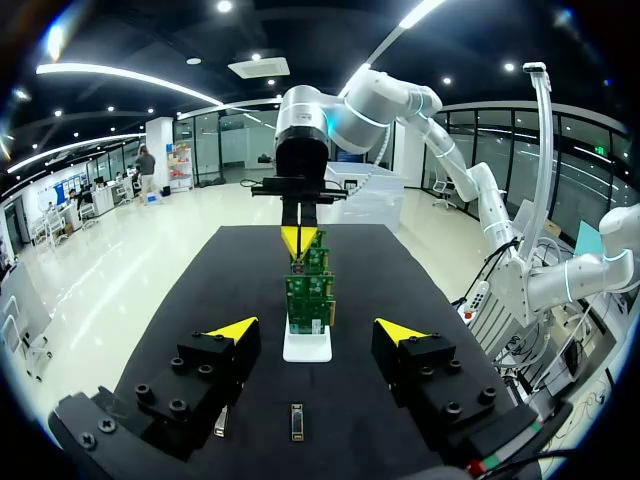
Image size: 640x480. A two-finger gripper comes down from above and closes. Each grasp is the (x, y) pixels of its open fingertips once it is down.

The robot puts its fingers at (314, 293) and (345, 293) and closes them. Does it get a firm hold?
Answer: No

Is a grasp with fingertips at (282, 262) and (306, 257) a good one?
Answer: Yes

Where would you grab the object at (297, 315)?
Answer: [[284, 263], [306, 258]]

